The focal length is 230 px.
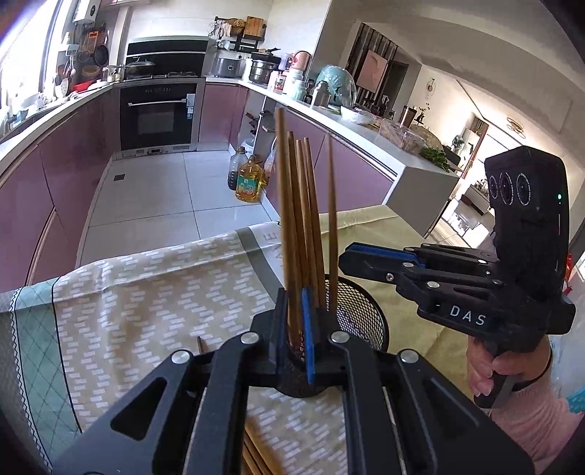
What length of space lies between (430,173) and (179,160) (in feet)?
6.741

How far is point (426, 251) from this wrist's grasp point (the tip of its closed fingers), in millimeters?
106

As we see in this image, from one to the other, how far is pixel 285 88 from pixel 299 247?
171.4 centimetres

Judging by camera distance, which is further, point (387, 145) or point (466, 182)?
point (466, 182)

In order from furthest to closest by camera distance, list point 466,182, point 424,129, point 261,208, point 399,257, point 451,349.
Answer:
1. point 466,182
2. point 424,129
3. point 261,208
4. point 451,349
5. point 399,257

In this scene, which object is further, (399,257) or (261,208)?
(261,208)

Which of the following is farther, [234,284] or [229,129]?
[229,129]

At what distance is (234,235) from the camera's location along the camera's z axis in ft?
0.985

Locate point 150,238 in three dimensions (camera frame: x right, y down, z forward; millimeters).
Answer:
(-866, 12, 1156)

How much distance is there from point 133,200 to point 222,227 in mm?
752

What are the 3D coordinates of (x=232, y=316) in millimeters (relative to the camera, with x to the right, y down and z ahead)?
(-67, 88, 230)

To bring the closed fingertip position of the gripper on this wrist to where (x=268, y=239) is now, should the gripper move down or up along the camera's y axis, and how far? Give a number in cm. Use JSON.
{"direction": "up", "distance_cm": 3.0}

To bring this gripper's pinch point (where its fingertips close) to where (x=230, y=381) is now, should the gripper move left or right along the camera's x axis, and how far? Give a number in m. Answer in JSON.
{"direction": "left", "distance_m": 0.019}

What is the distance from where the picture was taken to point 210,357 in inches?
2.81

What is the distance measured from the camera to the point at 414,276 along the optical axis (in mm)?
117

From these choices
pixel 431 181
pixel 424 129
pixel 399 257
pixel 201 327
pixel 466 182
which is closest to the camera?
pixel 399 257

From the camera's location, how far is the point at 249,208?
63.98 inches

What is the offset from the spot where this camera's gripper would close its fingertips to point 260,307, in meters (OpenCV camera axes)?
(-0.039, 0.047, 0.118)

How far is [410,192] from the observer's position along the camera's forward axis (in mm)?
733

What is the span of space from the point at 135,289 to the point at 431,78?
5399mm

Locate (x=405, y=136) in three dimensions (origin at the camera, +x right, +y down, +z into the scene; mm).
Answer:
(460, -414, 785)

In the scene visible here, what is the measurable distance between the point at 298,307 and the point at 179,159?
2249 millimetres

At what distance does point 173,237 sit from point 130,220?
0.372m

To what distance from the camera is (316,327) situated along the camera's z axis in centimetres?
8.7

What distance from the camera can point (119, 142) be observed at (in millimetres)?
1521

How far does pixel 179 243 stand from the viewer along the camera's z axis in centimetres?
120.0

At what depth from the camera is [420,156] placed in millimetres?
871
